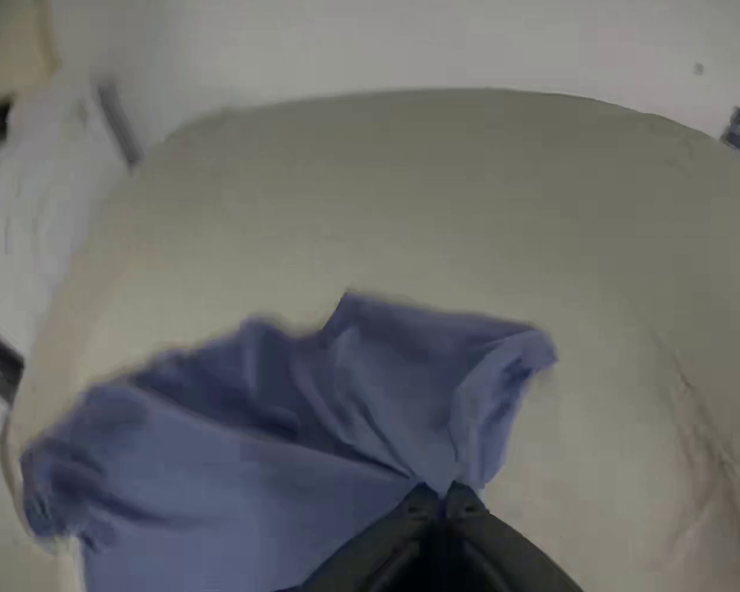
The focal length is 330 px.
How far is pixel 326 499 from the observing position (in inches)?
7.77

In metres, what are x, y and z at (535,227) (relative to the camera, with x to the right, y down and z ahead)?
(0.172, -0.079, 0.325)

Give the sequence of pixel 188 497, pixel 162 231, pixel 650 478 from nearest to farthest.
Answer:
pixel 650 478 < pixel 188 497 < pixel 162 231

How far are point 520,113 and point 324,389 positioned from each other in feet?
1.976

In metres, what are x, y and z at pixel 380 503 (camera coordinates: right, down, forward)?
(0.002, 0.132, 0.187)

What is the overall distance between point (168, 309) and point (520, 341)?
0.352m

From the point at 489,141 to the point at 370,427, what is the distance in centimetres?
44.8

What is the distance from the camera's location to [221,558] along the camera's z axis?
0.183 metres

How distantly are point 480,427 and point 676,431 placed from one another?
0.167m

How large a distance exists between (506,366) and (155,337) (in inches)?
13.38

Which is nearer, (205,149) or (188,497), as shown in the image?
(188,497)

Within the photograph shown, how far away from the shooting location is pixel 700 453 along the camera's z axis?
0.149 m

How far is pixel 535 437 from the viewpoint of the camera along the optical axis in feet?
0.636

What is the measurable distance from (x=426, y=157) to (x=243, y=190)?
10.14 inches

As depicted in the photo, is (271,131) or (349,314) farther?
(271,131)

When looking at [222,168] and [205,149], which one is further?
[205,149]

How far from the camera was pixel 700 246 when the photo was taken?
28.2 cm

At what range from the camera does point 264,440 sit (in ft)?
0.757

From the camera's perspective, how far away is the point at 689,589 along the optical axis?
0.088 meters

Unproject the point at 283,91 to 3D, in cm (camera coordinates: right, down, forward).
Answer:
(-24.3, -52.3, 76.0)

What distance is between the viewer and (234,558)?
18.2 cm

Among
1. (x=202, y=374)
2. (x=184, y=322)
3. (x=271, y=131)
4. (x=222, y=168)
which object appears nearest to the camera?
(x=202, y=374)

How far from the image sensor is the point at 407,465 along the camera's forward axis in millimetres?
202
